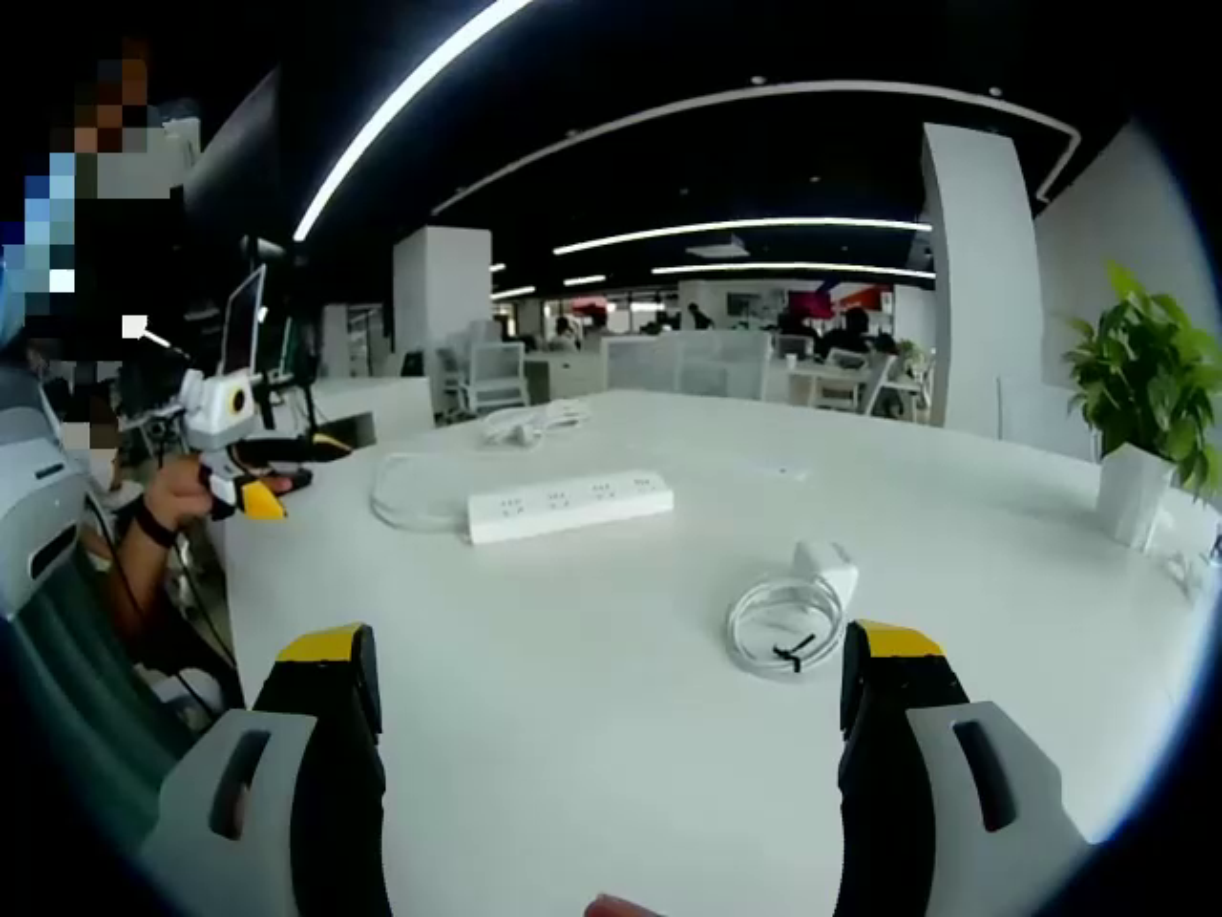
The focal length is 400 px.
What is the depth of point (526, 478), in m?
0.52
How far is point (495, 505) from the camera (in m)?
0.37
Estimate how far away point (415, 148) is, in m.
2.51
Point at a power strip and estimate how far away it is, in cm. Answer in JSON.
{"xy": [569, 509], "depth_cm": 37.0}
